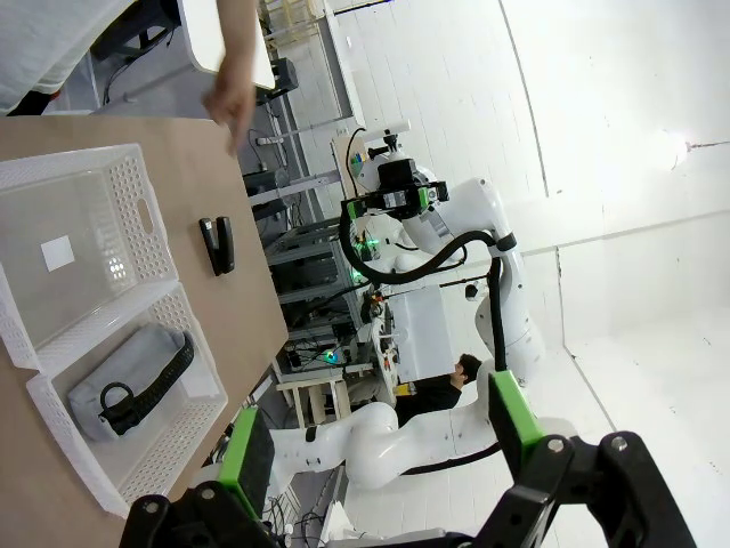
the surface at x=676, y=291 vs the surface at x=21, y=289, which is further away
the surface at x=676, y=291
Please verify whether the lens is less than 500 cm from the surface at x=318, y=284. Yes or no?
yes
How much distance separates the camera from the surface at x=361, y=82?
378 cm
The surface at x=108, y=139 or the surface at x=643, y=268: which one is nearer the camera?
the surface at x=108, y=139
